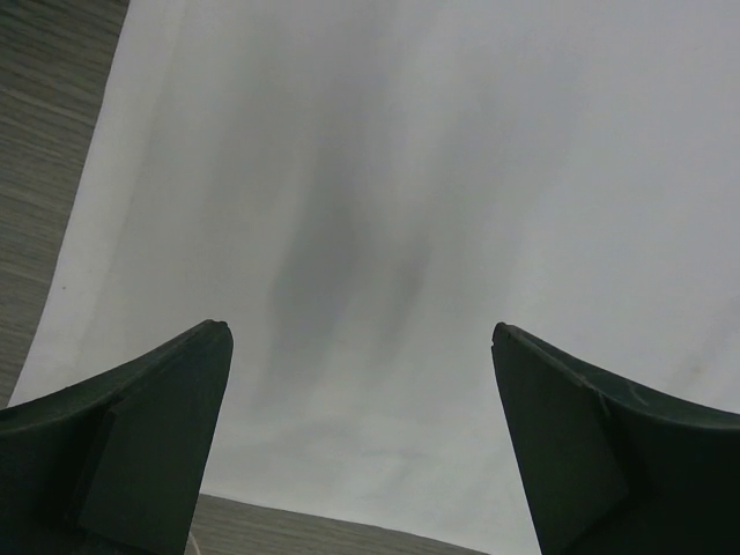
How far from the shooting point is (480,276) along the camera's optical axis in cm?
20.0

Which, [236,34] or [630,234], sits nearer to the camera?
[236,34]

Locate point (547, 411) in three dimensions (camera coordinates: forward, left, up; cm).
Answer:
(10.6, -4.1, -3.1)

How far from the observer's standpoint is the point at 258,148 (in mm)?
181

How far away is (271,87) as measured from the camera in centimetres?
17.8

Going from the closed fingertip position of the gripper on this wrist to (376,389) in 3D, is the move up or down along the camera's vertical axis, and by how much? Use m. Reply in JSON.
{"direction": "down", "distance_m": 0.030}

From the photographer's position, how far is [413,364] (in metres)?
0.203

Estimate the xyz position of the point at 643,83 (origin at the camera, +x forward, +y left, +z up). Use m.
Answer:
(0.194, -0.118, 0.085)

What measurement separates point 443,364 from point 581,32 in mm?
153

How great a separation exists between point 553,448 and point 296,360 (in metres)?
0.119

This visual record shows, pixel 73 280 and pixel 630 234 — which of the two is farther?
pixel 630 234

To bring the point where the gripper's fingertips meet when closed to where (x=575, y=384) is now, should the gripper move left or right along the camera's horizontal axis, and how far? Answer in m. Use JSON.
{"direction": "right", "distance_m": 0.045}

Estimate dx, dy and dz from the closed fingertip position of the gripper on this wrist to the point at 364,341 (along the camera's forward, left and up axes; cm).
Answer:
(4.9, -0.1, -0.9)

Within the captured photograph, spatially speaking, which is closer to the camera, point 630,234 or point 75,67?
point 75,67

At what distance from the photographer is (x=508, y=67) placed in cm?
18.7

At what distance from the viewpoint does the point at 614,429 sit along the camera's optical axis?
78 mm

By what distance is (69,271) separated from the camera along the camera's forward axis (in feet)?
0.590

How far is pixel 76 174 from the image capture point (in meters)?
0.174

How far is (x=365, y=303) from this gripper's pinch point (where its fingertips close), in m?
0.047

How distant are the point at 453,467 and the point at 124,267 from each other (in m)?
0.170

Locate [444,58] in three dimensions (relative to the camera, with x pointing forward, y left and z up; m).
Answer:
(0.183, -0.030, 0.090)

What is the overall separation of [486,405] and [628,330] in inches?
3.00

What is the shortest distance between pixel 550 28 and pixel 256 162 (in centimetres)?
13.4

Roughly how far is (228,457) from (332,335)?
0.235ft

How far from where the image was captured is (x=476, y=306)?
0.202 metres
